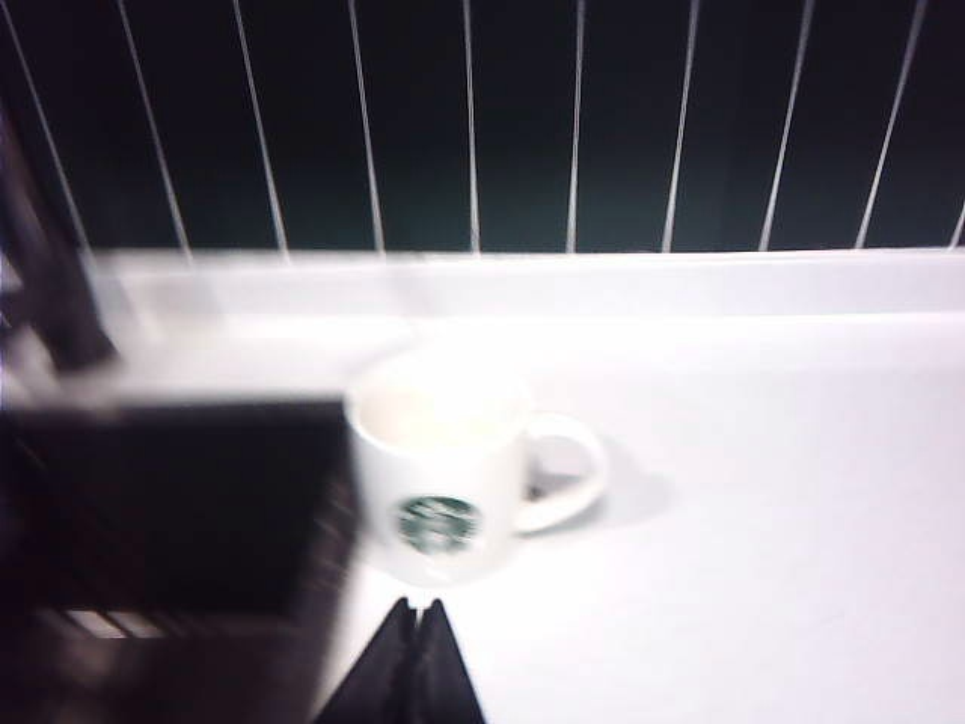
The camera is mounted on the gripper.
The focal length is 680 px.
What's the mug's width?
3.9 in
What's the camera depth reading for the mug?
14.3 in
What is the true 3D distance from the mug at x=447, y=426 to the white handle at x=548, y=512?
2.7 in
For this image, determine the depth of the white handle.
14.1 in
